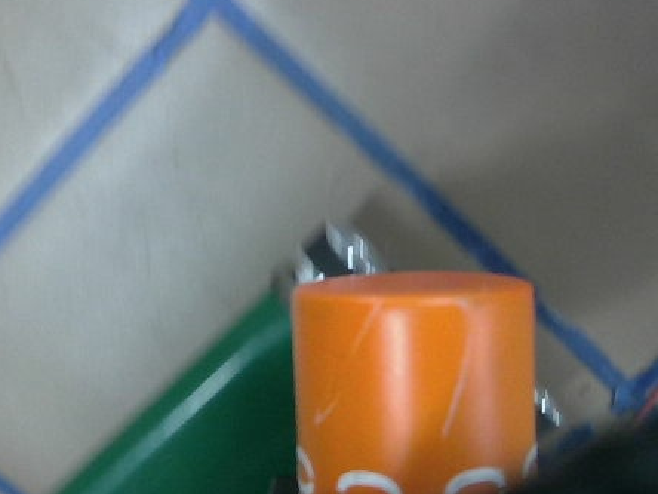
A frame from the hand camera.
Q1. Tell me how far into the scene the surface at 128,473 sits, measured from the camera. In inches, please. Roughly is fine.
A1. 9 in.

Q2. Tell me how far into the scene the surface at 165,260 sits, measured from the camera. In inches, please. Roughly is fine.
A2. The surface at 165,260 sits about 11 in away.

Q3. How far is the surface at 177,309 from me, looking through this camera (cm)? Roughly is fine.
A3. Looks like 29 cm.

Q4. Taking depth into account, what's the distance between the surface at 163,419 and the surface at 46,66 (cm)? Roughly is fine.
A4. Somewhere around 14 cm.

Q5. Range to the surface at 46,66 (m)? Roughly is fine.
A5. It's 0.27 m away.

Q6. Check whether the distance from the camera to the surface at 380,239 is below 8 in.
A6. No.

